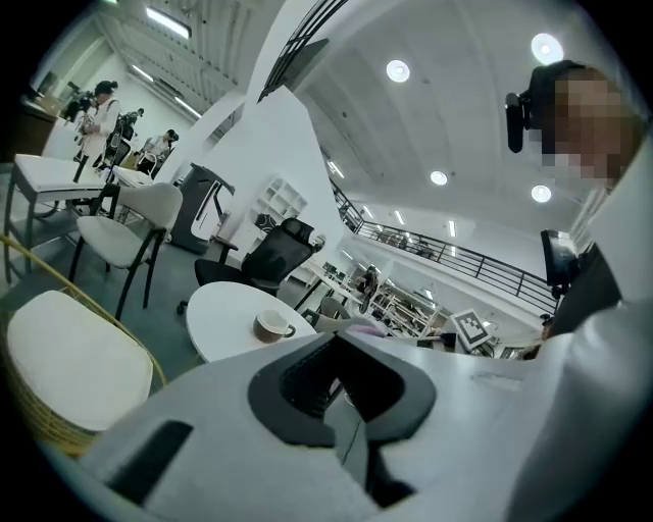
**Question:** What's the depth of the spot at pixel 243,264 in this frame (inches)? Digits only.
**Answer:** 50.1

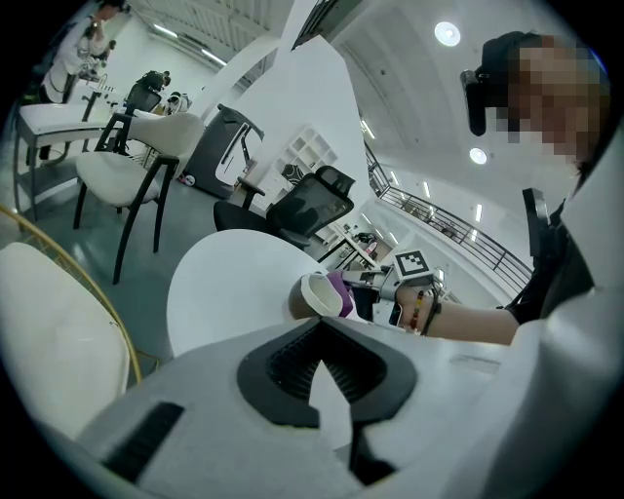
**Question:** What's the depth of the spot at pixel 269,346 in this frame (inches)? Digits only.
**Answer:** 2.6

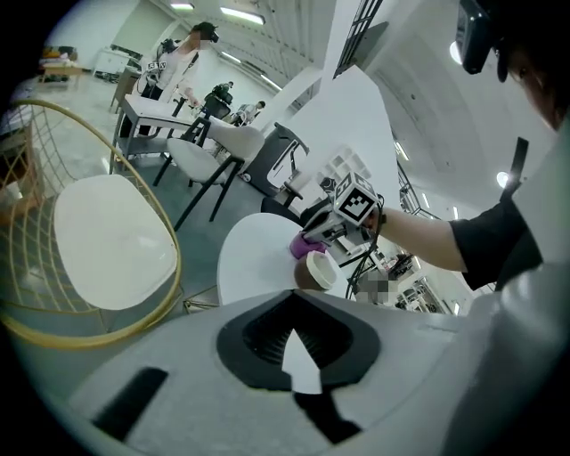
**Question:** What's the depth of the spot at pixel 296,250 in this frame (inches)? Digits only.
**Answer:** 14.2

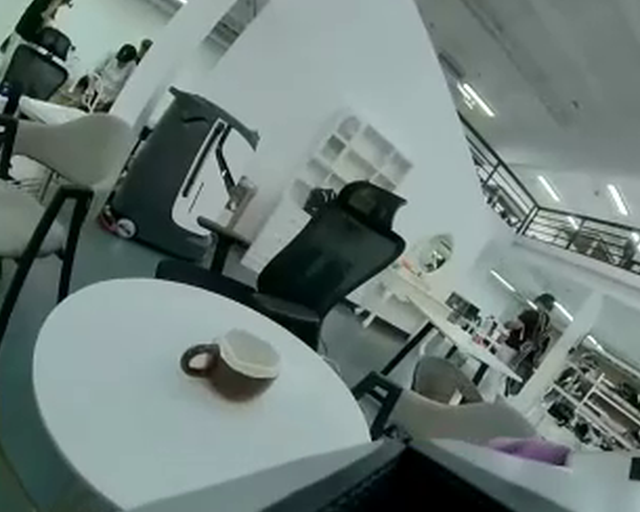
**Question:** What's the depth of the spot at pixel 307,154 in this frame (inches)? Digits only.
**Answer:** 130.3

